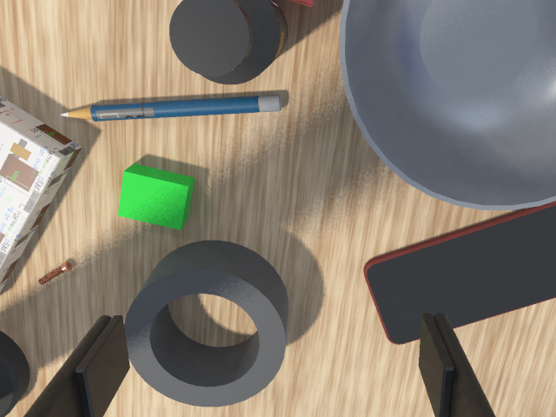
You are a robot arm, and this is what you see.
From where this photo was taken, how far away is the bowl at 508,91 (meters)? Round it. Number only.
0.33

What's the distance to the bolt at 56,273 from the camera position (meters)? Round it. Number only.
0.39

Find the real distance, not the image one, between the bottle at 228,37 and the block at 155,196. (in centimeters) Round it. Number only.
18

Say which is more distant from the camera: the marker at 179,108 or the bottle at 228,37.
marker

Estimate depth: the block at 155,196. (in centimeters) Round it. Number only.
35

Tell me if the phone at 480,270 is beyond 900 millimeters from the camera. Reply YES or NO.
NO.

